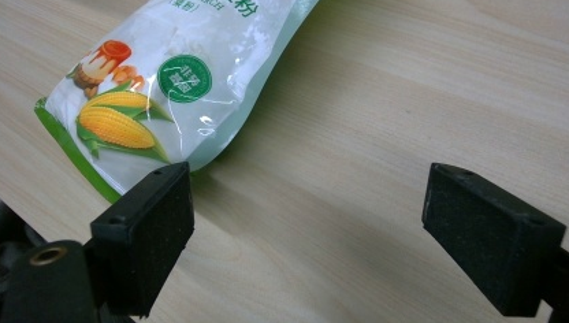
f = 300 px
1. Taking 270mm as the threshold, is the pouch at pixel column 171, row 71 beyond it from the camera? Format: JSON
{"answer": false}
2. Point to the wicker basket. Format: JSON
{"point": null}
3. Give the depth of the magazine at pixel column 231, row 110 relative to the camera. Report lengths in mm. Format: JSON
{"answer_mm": null}
